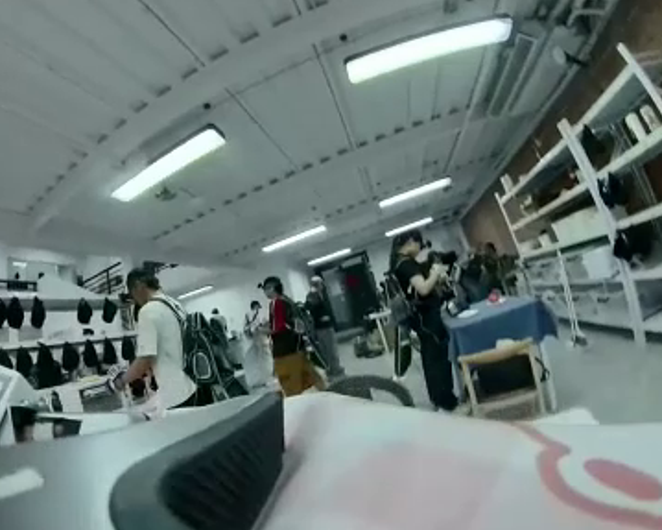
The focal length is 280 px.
direct distance the point at [220, 168]–the point at [76, 80] (metres) = 1.66
the point at [177, 202] distance to camera (metres) = 3.06
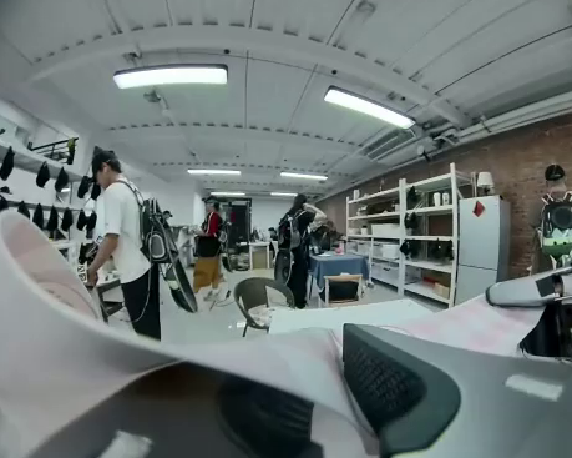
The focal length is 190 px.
direct distance the point at [304, 297]–the point at [368, 164] (metres) = 3.57
the point at [201, 132] distance to camera (metres) = 3.03
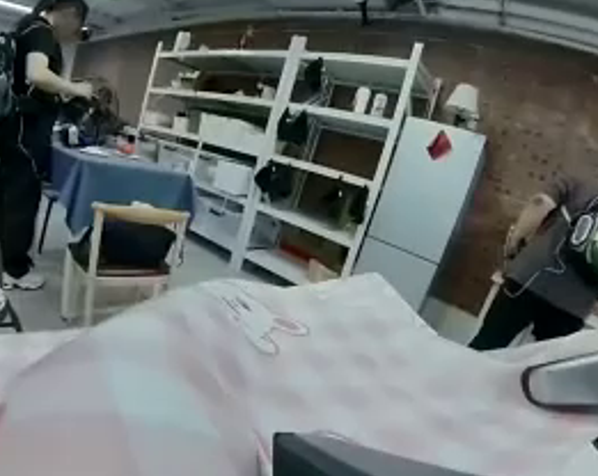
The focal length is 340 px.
direct distance the point at [562, 140]–the point at [140, 255] (metres) = 2.82
the point at [303, 3] distance to camera (metres) = 3.07
